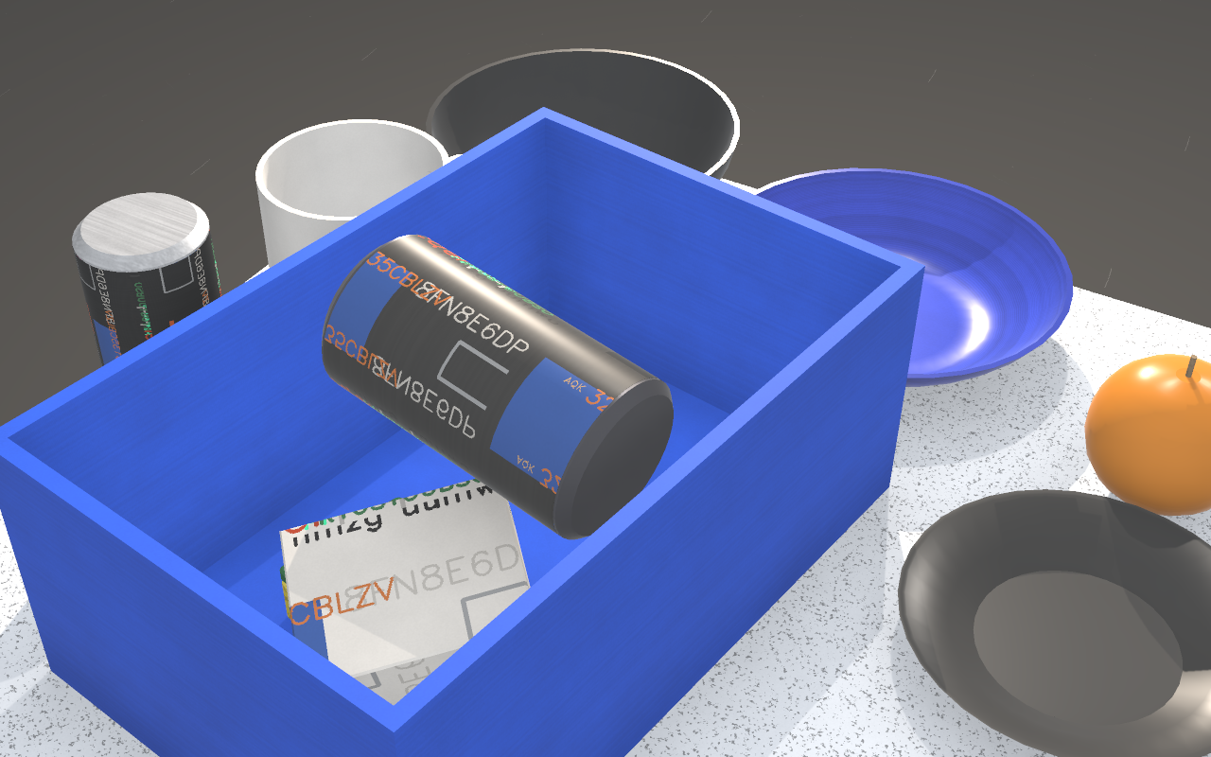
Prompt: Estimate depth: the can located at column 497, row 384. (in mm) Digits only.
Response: 556

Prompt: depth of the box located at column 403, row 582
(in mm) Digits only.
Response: 577

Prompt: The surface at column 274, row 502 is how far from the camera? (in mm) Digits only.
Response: 686

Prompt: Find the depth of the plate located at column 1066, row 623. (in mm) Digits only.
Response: 647

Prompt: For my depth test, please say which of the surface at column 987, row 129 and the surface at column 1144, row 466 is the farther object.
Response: surface at column 987, row 129

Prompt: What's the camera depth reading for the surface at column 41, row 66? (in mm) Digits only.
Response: 2479

